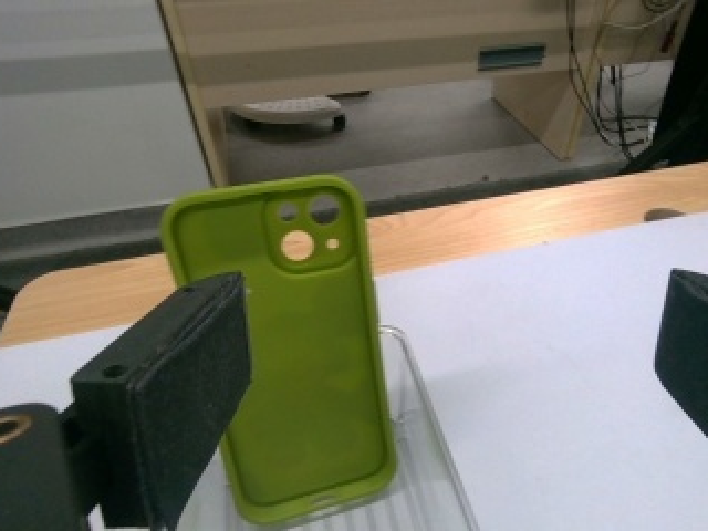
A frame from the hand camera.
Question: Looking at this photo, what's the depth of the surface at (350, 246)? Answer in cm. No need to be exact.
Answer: approx. 20 centimetres

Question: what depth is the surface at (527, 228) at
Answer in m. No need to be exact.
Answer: approx. 0.42 metres

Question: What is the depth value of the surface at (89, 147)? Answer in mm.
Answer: approx. 1290 millimetres

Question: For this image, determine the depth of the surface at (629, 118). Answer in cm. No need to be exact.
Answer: approx. 169 centimetres

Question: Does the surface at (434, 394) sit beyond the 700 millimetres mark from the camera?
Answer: nope

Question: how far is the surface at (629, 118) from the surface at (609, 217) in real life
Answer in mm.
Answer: approx. 1576 millimetres

